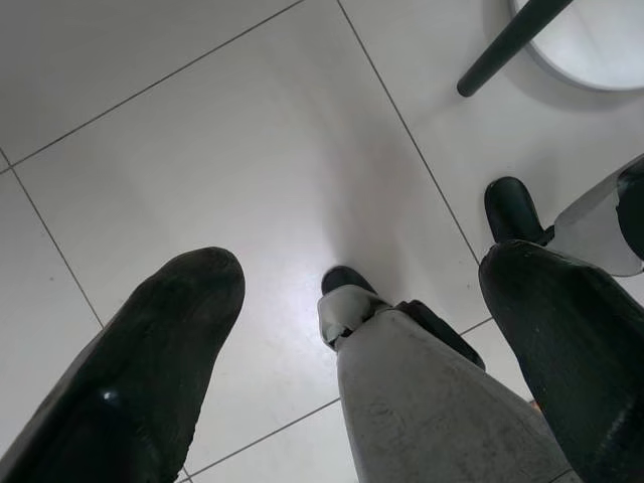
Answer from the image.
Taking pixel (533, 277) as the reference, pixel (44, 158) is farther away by 21.7 in.
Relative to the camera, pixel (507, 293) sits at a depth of 3.5 in.
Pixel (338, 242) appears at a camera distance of 24.8 in.
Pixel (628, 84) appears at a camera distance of 22.3 in.
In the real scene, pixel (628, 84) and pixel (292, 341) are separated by 23.8 in, point to point.
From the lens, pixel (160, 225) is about 24.7 in away.
